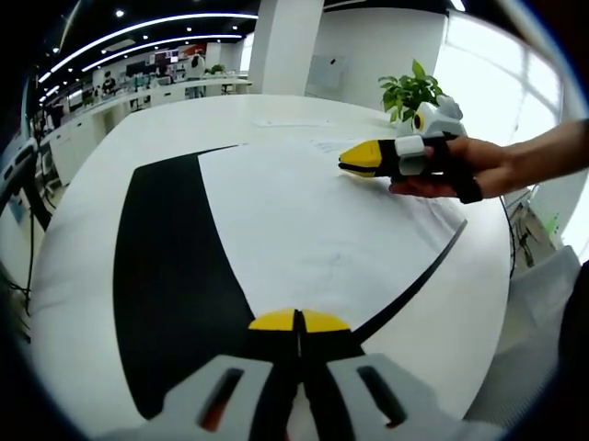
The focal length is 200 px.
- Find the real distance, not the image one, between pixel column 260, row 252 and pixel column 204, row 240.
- 5.2 cm
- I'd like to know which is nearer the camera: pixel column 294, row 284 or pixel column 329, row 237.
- pixel column 294, row 284
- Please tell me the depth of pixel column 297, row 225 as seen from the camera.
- 18.1 cm
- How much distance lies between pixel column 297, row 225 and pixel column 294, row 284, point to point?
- 6.1 cm
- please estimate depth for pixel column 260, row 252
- 15.4 cm
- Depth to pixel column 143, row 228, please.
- 14.8 cm
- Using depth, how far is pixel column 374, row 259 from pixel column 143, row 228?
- 22.3 cm
